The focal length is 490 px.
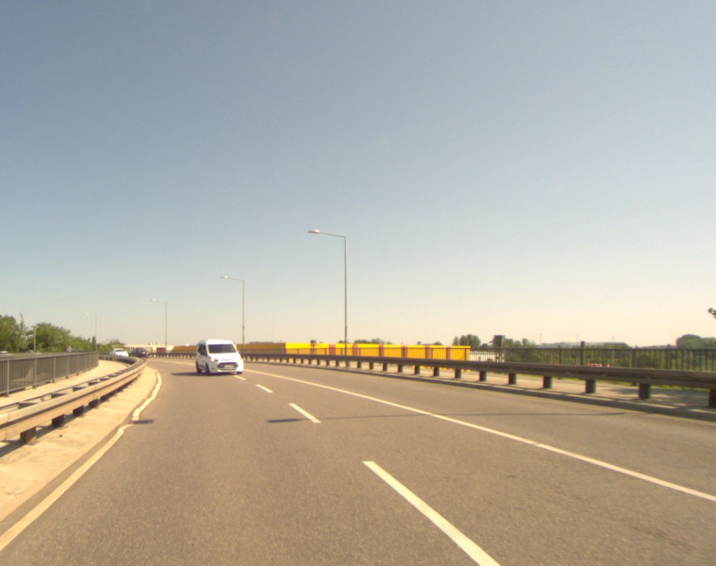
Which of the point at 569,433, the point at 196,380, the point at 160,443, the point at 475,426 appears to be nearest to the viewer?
the point at 160,443

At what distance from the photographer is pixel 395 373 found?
72.5 feet

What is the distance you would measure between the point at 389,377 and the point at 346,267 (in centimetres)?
1455

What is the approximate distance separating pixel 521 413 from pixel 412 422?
2.80 metres

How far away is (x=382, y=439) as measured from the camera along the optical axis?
8.08 meters

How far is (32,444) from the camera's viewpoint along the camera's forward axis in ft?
19.0

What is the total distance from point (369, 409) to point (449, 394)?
3827 mm

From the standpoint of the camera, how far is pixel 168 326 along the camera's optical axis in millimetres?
70872

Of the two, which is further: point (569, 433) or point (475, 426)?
point (475, 426)

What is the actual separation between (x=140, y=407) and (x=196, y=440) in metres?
4.65

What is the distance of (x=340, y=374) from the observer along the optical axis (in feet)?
73.9

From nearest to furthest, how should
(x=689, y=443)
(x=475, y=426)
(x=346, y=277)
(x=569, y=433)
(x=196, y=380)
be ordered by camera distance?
(x=689, y=443) → (x=569, y=433) → (x=475, y=426) → (x=196, y=380) → (x=346, y=277)

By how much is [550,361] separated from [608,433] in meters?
9.33

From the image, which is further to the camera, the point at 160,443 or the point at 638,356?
the point at 638,356

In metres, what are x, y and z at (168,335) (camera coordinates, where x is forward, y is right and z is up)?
(70.78, -29.13, -7.52)

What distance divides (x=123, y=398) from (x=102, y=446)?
6385 mm

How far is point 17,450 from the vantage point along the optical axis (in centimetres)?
573

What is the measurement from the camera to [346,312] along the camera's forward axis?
33.6 m

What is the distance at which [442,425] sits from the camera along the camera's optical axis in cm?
942

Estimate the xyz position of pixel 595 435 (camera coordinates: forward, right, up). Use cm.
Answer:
(870, 358, -244)

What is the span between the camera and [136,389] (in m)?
15.5

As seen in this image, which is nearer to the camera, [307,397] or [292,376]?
[307,397]

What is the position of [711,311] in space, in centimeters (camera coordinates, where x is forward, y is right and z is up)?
(1790, 1008, -102)
